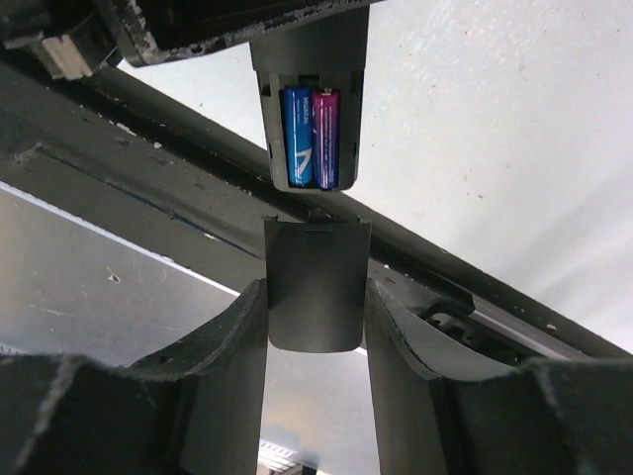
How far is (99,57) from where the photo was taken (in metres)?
0.093

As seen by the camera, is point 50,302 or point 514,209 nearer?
point 514,209

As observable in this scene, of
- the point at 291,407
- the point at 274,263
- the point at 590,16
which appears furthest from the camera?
the point at 291,407

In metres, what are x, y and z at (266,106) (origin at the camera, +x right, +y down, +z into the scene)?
(-0.020, -0.049, 0.142)

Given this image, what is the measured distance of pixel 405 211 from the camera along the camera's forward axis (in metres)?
0.305

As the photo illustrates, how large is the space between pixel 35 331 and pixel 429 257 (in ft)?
1.740

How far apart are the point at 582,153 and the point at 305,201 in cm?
19.8

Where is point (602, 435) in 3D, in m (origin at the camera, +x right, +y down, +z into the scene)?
(0.022, 0.016, 0.030)

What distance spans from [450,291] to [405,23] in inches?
9.15

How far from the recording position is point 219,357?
0.245ft

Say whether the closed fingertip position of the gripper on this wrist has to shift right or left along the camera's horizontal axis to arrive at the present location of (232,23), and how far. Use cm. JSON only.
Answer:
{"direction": "left", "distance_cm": 2.2}

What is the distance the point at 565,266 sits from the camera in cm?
31.7

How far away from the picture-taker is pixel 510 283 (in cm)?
33.9

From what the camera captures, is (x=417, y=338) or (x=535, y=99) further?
(x=535, y=99)

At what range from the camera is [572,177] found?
0.866ft

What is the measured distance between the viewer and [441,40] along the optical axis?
22.0cm

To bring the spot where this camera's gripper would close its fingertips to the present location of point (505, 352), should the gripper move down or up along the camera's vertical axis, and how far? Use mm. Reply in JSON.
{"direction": "down", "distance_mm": 95}

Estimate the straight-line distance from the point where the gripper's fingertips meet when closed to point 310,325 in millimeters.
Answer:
17

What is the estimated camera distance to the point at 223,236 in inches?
13.58

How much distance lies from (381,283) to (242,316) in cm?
26.5

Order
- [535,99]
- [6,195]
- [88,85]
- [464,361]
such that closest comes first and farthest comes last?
[464,361]
[535,99]
[88,85]
[6,195]

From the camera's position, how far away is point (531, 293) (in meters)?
0.343

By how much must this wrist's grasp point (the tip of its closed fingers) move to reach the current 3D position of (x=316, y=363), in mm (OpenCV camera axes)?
(-3, 132, 315)

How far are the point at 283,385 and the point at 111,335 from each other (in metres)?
0.233

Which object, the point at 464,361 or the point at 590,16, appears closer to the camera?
the point at 464,361

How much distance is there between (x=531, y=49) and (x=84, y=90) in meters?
0.300

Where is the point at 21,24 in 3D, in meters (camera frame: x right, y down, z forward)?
(-0.067, -0.048, 0.086)
